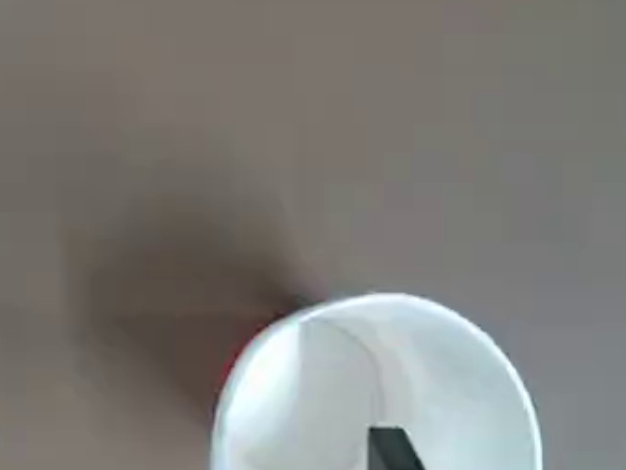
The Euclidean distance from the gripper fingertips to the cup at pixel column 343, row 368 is 9 centimeters.
